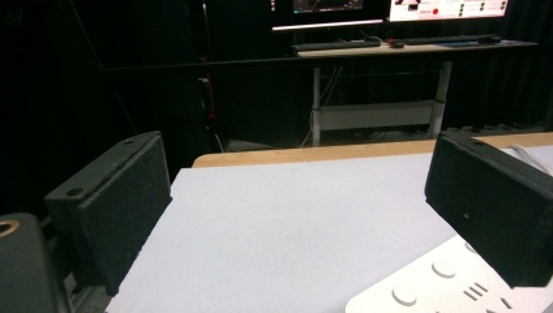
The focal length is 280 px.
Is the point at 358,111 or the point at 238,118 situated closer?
the point at 358,111

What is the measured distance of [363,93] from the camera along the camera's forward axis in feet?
7.124

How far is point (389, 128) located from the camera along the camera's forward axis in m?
2.301

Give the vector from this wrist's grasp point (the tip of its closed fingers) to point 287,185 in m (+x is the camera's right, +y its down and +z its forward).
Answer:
(0.005, 0.038, 0.279)

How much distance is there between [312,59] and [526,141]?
783 millimetres

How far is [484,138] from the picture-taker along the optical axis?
0.548 m

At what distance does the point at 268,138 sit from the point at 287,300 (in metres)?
2.014

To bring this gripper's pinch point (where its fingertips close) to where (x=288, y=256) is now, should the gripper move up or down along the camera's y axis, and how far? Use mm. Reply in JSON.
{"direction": "down", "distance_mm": 93}

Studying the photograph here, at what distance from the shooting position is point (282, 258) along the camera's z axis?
0.874 feet

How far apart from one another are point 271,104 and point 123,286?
76.01 inches

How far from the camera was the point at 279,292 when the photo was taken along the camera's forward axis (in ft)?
0.762

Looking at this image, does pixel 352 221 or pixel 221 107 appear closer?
pixel 352 221

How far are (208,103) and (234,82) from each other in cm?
25.1

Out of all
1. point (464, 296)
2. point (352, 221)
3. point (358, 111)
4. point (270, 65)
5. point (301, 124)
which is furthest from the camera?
point (301, 124)

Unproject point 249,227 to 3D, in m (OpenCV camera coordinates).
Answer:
(-0.030, 0.078, 0.312)

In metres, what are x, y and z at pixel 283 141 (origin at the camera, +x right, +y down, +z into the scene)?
(0.054, -0.118, 2.201)

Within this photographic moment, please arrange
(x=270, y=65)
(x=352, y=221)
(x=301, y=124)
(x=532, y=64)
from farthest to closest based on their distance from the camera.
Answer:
(x=532, y=64), (x=301, y=124), (x=270, y=65), (x=352, y=221)

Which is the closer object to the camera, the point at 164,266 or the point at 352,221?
the point at 164,266

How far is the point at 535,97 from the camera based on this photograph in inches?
94.31

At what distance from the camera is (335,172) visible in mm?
417

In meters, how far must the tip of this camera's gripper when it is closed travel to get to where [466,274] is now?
0.175

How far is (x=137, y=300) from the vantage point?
23.1 centimetres

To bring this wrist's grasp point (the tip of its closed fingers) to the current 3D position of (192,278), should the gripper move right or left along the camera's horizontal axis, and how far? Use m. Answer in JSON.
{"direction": "left", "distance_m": 0.084}

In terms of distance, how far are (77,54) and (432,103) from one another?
1962 millimetres

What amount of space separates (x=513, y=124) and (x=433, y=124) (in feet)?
4.157

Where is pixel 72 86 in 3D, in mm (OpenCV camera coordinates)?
(-796, -273, 1094)

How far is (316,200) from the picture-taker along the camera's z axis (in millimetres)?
356
